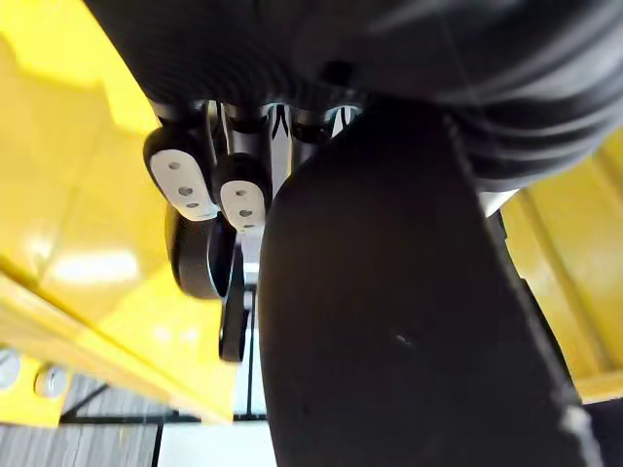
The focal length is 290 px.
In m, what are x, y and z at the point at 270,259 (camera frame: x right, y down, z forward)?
(-0.013, 0.005, 0.082)

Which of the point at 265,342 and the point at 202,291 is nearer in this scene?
the point at 265,342

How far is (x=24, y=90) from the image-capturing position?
0.374 ft

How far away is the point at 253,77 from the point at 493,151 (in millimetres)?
58

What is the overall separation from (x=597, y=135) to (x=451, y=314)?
1.98 inches

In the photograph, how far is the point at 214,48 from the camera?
0.063 meters

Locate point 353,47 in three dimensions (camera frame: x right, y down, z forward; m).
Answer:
(0.007, -0.037, 0.056)

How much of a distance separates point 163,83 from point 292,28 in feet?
0.123

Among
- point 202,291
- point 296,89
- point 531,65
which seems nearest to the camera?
point 531,65

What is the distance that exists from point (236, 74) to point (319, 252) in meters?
0.047

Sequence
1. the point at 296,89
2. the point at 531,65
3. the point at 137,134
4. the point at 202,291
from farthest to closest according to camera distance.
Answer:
the point at 202,291 → the point at 137,134 → the point at 296,89 → the point at 531,65

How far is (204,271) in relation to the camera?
0.300 m

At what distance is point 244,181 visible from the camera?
9.6cm

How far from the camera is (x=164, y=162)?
0.302ft

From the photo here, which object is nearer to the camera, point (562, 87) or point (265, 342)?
point (562, 87)

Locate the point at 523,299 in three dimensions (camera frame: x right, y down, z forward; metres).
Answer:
(0.034, 0.009, 0.049)

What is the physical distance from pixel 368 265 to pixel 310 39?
46 mm

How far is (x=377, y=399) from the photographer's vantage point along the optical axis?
60 millimetres

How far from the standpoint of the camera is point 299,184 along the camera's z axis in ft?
0.259

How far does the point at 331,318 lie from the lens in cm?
6.8

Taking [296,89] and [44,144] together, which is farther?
[44,144]

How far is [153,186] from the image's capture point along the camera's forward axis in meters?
0.229
